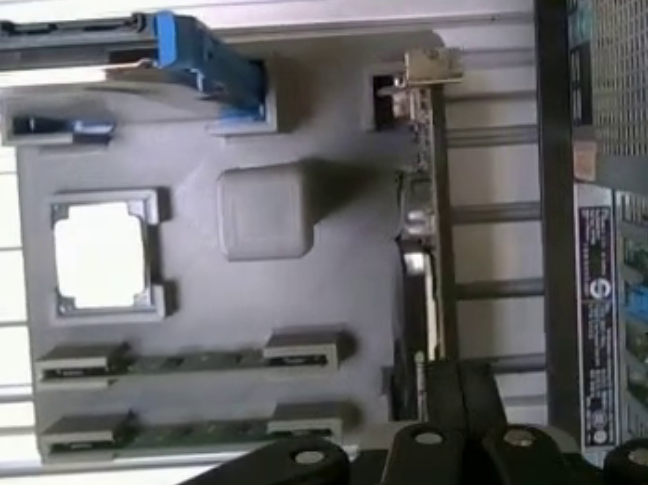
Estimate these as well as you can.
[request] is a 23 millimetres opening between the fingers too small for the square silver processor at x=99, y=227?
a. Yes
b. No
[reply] a. Yes
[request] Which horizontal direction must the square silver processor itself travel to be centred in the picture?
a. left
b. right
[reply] b. right
